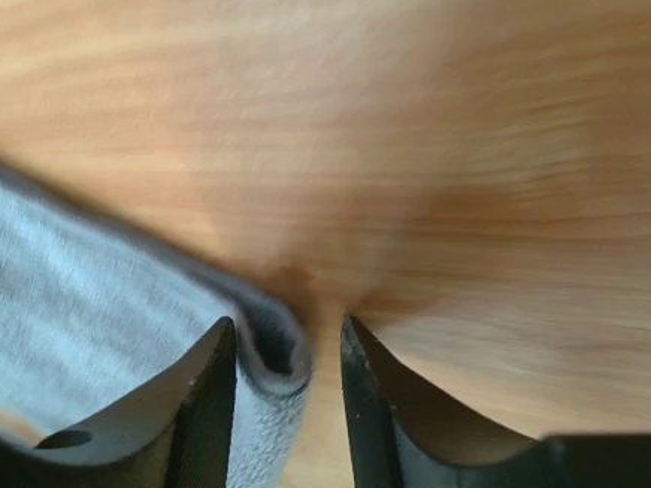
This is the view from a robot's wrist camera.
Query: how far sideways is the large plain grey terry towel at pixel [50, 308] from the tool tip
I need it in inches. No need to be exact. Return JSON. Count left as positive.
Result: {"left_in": 3}
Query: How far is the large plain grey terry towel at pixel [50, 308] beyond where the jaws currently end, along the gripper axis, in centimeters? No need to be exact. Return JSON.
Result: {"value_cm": 4}
